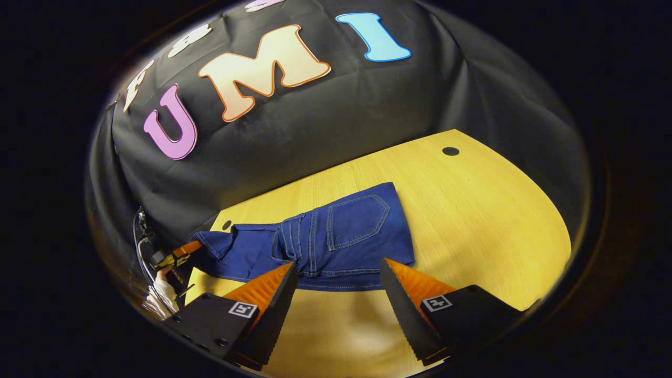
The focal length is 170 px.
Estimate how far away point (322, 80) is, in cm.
40.0
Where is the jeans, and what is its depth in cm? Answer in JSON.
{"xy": [337, 239], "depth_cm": 30.0}
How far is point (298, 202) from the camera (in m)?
0.526
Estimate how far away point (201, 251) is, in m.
0.373
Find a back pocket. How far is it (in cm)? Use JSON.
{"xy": [355, 217], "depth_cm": 32.2}
